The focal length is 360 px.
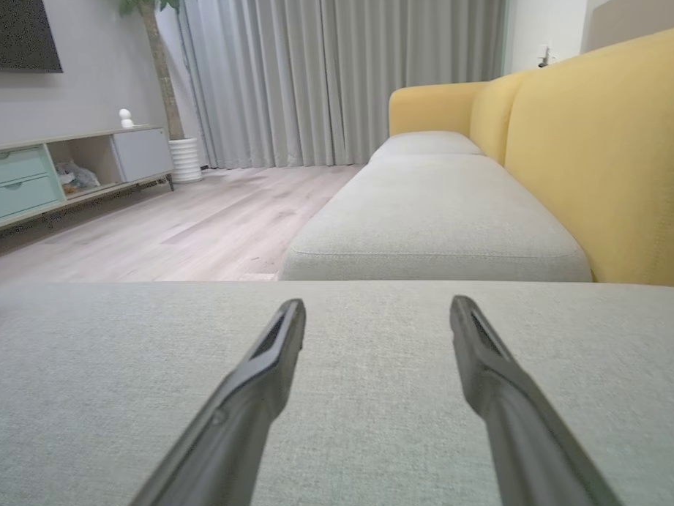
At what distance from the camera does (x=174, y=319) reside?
14.72 inches

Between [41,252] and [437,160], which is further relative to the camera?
[41,252]

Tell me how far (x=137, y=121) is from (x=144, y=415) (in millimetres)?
3399

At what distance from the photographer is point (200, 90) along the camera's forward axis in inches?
147.76

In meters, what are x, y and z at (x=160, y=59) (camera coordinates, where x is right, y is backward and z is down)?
(-1.382, -3.068, -1.520)

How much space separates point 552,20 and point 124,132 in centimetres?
260.7

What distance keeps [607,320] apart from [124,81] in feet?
11.548

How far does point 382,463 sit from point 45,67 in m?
2.970

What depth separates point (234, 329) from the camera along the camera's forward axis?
1.124 feet

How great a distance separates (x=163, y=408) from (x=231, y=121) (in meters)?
3.916

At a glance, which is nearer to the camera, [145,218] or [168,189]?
[145,218]

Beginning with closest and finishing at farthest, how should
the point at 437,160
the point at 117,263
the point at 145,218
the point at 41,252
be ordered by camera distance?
the point at 437,160 → the point at 117,263 → the point at 41,252 → the point at 145,218

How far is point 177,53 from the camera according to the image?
11.753 ft

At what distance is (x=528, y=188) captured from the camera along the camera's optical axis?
1.038 m

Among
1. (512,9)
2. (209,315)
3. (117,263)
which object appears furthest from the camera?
(512,9)

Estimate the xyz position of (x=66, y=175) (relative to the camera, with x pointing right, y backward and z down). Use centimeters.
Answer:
(-161.8, -232.7, -46.1)

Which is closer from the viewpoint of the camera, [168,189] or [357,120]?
[168,189]

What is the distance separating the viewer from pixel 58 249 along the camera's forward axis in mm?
1873

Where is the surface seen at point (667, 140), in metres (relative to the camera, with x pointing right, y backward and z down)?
(0.436, -0.438, -0.152)

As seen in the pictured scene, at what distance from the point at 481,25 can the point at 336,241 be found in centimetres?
324.5

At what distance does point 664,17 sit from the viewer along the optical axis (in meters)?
0.886

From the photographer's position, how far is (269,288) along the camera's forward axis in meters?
0.445

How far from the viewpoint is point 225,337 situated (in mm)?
328
